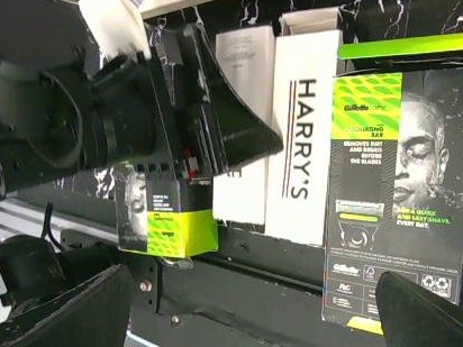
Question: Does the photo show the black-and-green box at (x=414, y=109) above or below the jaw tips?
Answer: The black-and-green box at (x=414, y=109) appears above the jaw tips in the photo.

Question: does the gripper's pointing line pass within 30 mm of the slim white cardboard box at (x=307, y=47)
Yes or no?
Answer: no

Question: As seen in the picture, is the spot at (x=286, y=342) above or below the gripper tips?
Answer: In the picture, the spot at (x=286, y=342) is below the gripper tips.

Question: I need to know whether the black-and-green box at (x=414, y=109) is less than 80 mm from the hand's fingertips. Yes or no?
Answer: no

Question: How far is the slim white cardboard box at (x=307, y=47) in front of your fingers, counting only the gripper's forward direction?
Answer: 244 mm ahead.

